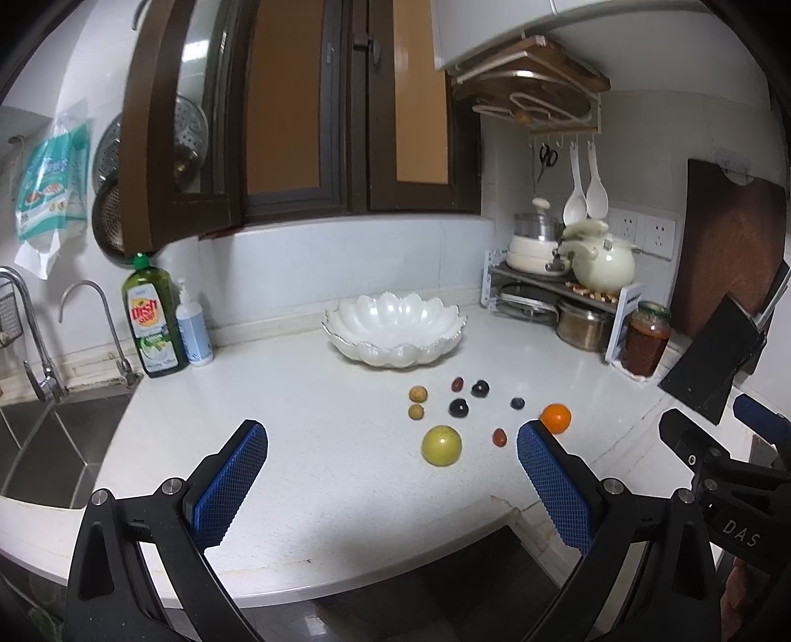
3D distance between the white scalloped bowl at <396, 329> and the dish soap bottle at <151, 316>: 52.8 centimetres
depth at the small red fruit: 36.4 centimetres
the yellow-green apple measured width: 4.9 centimetres
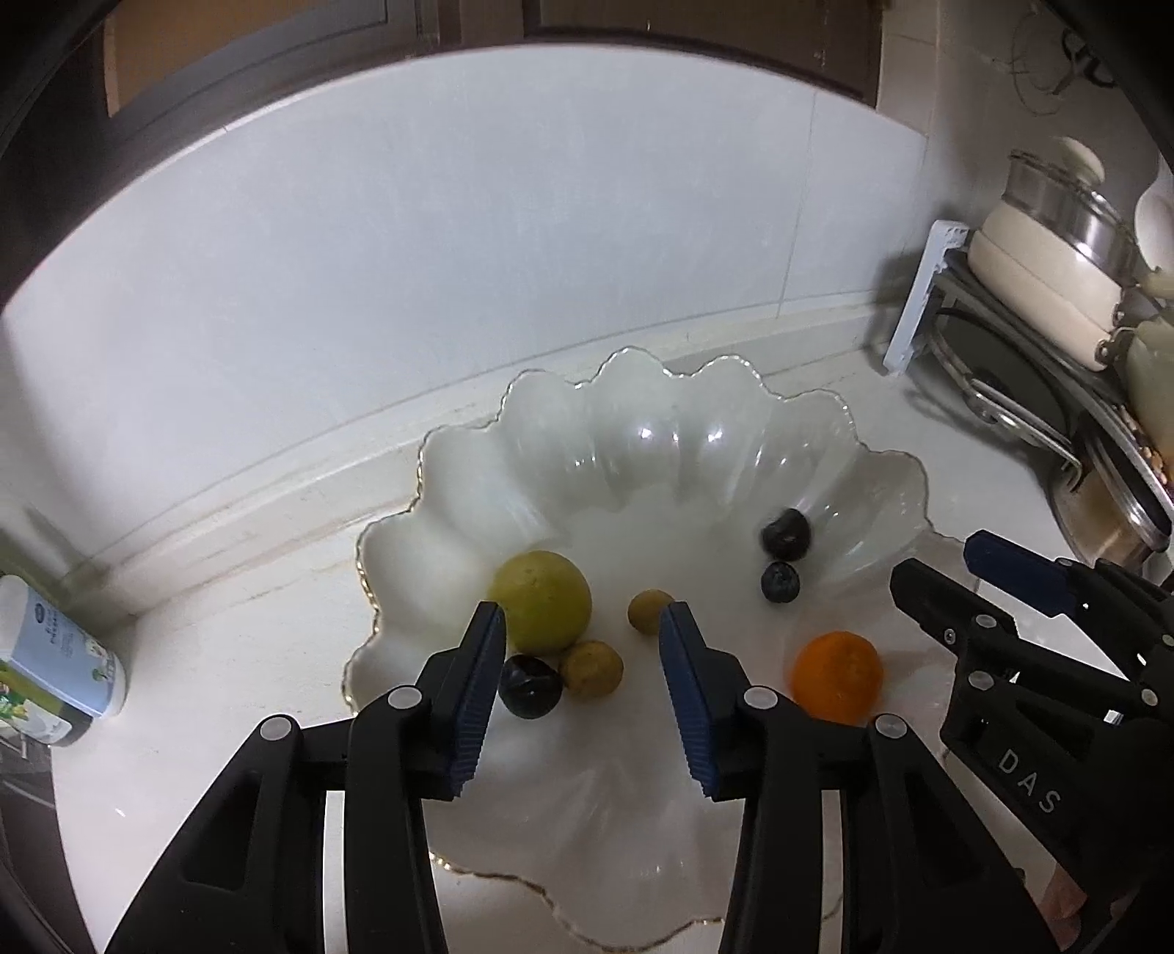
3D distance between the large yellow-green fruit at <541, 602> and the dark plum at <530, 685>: 3.5 centimetres
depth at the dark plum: 17.5 centimetres
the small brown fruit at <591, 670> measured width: 2.6 centimetres
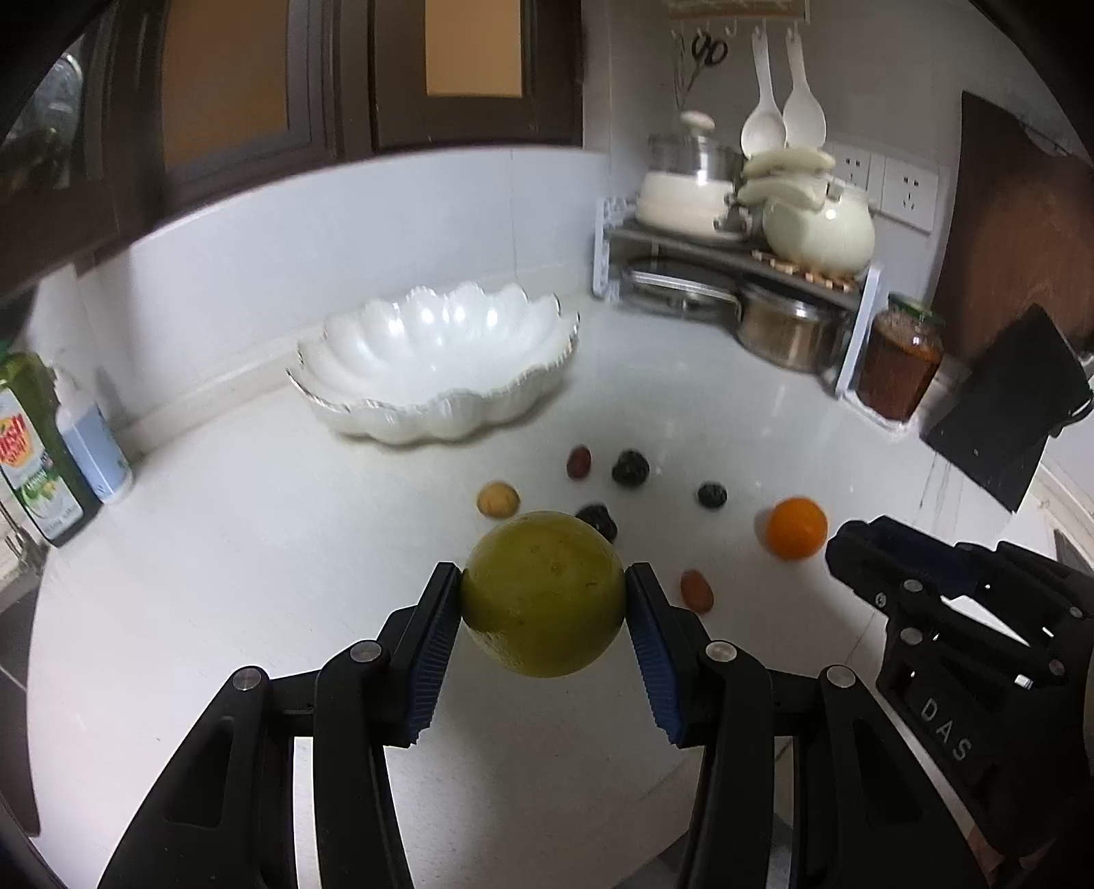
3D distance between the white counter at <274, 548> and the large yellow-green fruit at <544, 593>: 26.1 centimetres
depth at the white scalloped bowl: 45.6 centimetres
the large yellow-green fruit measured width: 4.4 centimetres
